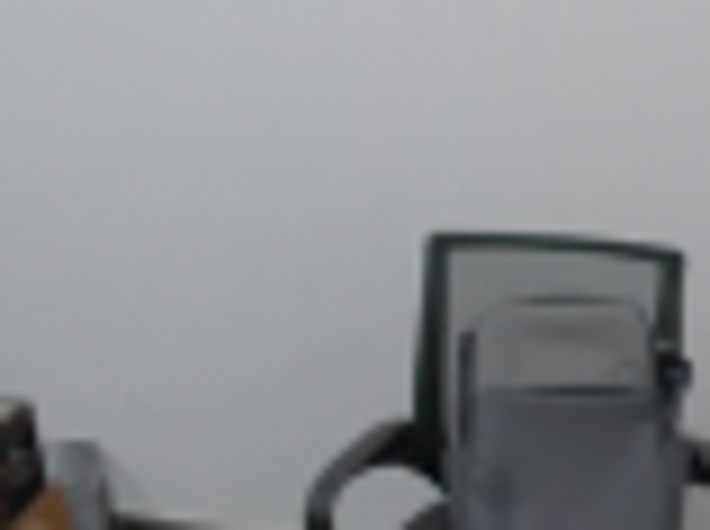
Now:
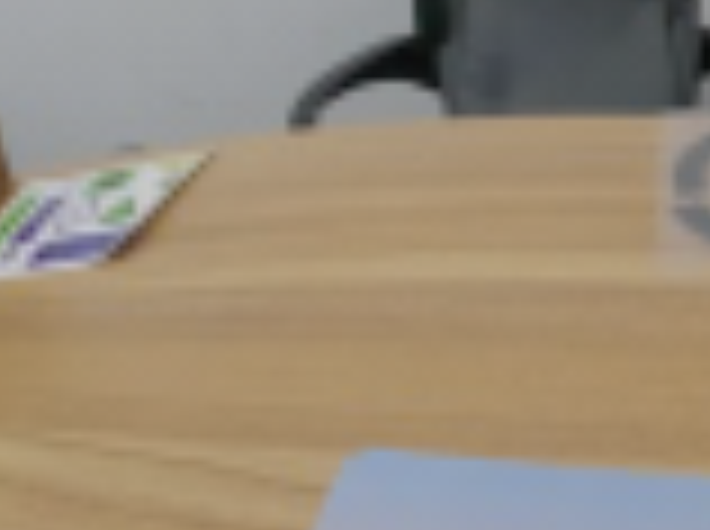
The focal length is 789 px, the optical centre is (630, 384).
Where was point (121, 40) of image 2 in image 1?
[87, 328]
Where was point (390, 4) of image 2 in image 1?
[362, 356]
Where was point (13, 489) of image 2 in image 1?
out of view
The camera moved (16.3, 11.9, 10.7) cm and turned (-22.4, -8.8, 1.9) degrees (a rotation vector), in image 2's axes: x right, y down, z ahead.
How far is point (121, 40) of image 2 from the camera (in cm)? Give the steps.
Match in image 1: (87, 328)
Lens distortion: too large to triangulate
Depth by eye ≈ 149.2 cm
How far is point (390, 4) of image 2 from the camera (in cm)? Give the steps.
Match in image 1: (362, 356)
Lens distortion: too large to triangulate
Depth by eye ≈ 149.2 cm
